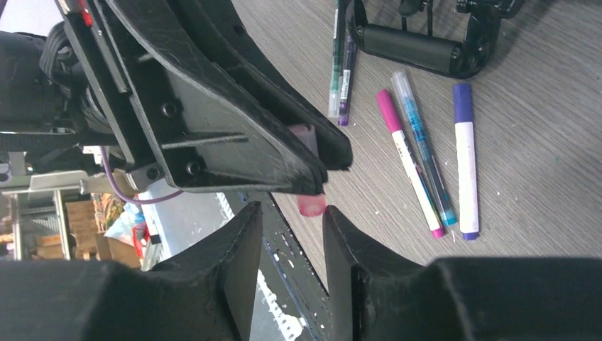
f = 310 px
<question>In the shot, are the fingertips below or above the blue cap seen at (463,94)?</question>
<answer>Below.</answer>
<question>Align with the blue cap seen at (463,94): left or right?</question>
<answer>Right!</answer>
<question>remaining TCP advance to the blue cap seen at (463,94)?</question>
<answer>11.5 cm.</answer>
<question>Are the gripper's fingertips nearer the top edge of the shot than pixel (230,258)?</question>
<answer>Yes.</answer>
